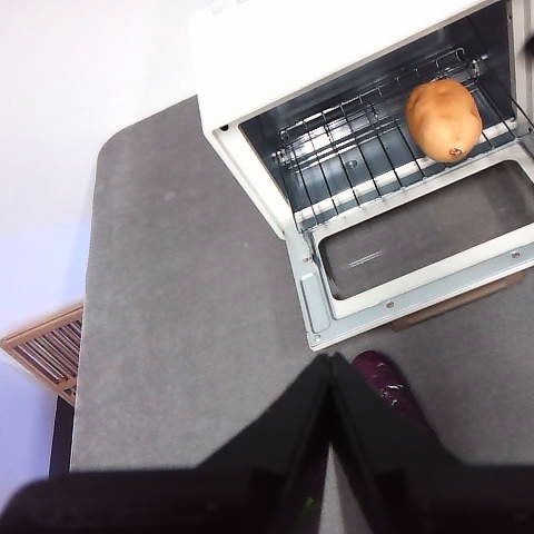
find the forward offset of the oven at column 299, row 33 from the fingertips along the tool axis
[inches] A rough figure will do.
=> Estimated 16 in.
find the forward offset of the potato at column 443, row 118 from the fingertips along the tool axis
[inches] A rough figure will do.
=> Estimated 16 in.
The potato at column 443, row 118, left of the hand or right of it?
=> Right, I think.
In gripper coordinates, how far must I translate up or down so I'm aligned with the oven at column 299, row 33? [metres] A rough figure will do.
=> Shift 0.11 m up.
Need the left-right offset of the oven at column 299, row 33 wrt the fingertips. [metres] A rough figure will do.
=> It comes to 0.03 m to the left.
